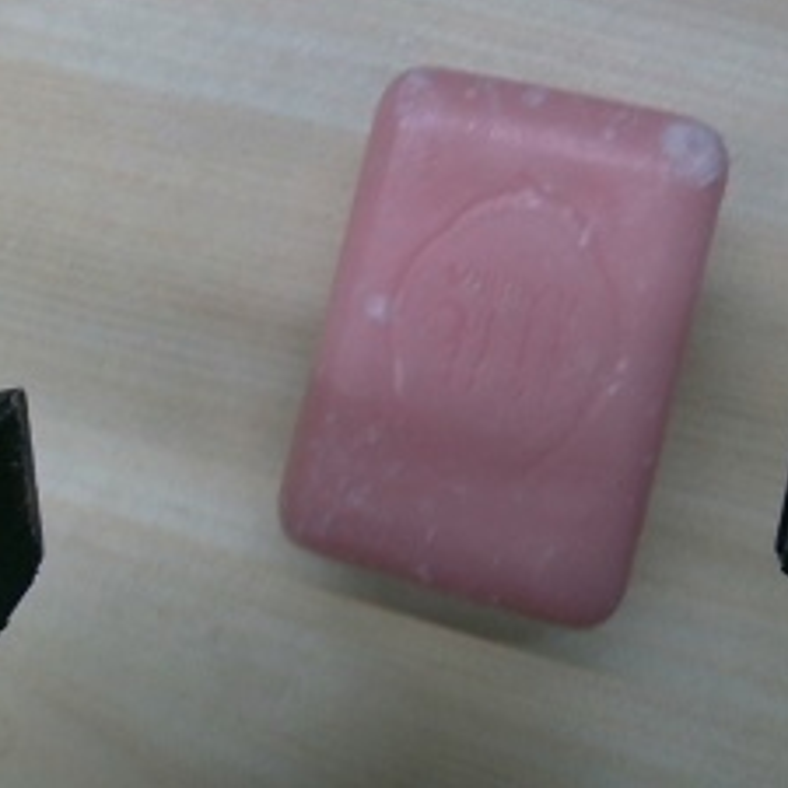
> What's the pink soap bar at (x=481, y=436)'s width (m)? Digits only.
0.049
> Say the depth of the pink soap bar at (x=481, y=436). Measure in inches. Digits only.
4.2
